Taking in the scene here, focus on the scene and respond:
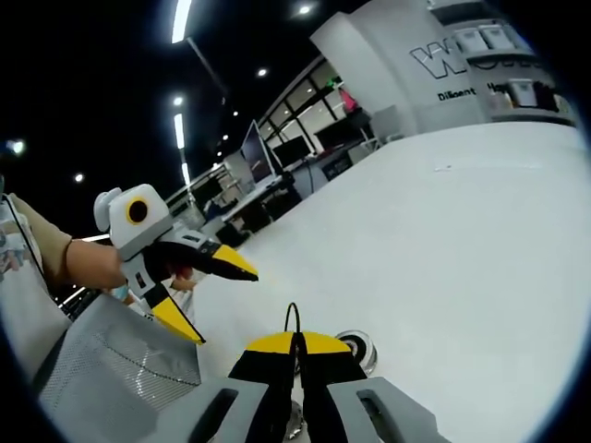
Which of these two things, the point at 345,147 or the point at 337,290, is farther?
the point at 345,147

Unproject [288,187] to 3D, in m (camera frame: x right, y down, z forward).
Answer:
(-0.039, -0.191, 0.792)

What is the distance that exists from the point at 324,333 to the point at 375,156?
0.789 metres

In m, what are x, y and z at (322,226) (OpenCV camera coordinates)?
(0.051, -0.015, 0.399)

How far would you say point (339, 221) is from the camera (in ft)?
1.256

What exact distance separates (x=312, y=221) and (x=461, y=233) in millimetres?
329

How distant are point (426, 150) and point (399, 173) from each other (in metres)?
0.206

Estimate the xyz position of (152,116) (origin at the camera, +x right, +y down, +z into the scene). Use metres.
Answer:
(-1.927, -1.557, 1.693)

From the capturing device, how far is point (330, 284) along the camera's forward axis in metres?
0.235

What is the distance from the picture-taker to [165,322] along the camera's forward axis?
0.398 feet

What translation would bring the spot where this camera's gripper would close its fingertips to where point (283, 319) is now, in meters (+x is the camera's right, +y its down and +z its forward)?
(-0.021, 0.042, 0.094)

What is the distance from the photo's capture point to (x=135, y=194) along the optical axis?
14.5 centimetres

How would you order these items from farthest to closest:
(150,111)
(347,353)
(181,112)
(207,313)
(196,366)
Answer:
1. (181,112)
2. (150,111)
3. (207,313)
4. (196,366)
5. (347,353)

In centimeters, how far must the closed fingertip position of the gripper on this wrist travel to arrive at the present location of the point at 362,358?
5.3

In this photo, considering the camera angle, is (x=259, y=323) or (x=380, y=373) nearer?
(x=380, y=373)

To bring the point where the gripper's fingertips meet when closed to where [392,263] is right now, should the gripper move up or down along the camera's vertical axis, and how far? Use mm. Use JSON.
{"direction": "up", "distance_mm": 27}

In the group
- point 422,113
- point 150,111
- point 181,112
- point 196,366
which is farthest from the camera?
point 181,112

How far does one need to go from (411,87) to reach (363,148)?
91.6 cm

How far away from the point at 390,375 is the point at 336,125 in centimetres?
291.4

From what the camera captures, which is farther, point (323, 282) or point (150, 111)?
point (150, 111)

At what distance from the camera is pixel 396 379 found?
0.098 meters

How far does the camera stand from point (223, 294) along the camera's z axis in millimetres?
357

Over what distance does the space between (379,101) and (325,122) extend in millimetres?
1436

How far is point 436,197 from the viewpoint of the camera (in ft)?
0.861

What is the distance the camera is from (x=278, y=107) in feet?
11.032

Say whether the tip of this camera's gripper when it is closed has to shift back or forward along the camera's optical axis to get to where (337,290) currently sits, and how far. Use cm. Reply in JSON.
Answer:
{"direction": "forward", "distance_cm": 9.4}

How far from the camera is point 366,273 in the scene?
21.8cm
